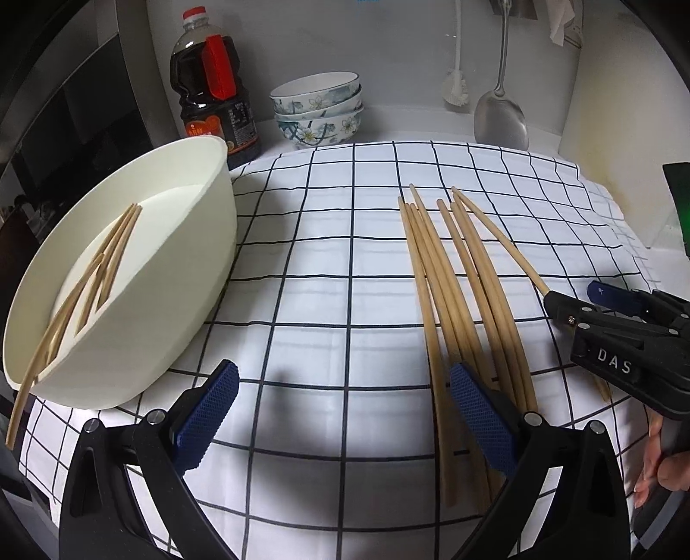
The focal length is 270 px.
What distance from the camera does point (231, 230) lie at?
17.2cm

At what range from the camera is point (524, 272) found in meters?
0.174

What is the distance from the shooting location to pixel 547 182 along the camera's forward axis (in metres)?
0.247

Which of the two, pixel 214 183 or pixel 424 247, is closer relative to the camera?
pixel 214 183

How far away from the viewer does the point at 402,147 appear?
271 mm

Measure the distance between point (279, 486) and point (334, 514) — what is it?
31mm

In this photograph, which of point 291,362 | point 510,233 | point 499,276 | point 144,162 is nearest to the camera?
point 291,362

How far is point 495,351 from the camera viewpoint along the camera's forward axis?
13.7 cm

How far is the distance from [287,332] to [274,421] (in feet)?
0.182

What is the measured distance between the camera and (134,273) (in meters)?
0.087

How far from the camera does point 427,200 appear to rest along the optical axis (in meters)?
0.233

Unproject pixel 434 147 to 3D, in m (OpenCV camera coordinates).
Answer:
(0.105, -0.166, 0.269)

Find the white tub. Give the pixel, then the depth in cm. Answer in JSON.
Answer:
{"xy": [173, 276], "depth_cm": 11.2}

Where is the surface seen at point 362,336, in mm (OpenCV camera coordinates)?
(10, 29, 155)

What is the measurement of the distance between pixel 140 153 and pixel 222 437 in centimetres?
43.3

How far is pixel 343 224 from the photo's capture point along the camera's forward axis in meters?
0.217

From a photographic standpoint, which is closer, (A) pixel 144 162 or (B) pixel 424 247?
(B) pixel 424 247

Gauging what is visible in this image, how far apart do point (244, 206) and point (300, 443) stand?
0.220 metres
